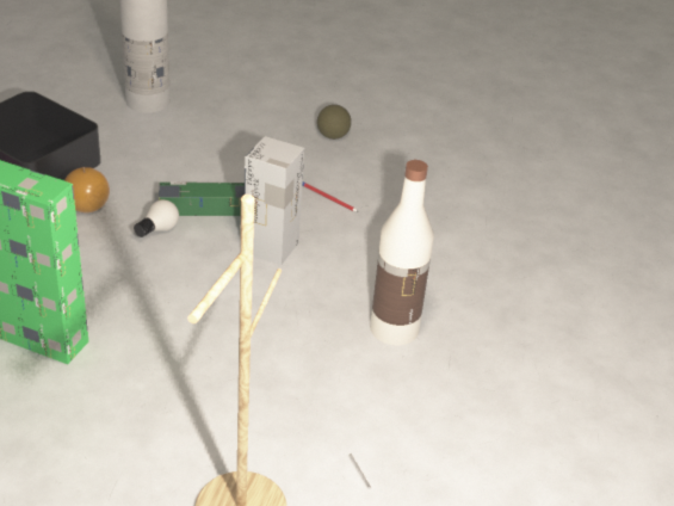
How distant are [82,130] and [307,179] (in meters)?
0.420

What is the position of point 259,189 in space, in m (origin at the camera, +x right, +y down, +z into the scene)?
(-0.122, -0.100, 1.670)

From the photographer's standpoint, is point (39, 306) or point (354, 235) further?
point (354, 235)

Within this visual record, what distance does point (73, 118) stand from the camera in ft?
6.356

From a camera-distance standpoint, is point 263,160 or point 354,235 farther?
point 354,235

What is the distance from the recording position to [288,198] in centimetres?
167.5

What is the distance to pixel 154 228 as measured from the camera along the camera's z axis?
5.770 ft

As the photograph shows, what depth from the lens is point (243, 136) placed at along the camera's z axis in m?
2.043

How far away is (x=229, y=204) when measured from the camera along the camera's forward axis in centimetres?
182.4

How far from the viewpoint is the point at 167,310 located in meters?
1.637

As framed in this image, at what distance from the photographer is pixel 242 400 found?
1213 millimetres

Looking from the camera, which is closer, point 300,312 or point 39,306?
point 39,306

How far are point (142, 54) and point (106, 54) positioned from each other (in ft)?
0.941

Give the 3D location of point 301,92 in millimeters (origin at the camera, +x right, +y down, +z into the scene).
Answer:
(-74, -331, 2191)

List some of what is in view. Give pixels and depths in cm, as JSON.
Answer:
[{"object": "box", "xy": [204, 198], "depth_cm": 181.1}, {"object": "bin", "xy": [37, 135], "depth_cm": 199.2}, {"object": "bulb", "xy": [158, 218], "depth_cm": 175.6}]

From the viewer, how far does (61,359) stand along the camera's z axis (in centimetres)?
152.9

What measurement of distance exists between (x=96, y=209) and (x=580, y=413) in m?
0.861

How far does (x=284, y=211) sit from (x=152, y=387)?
35.6cm
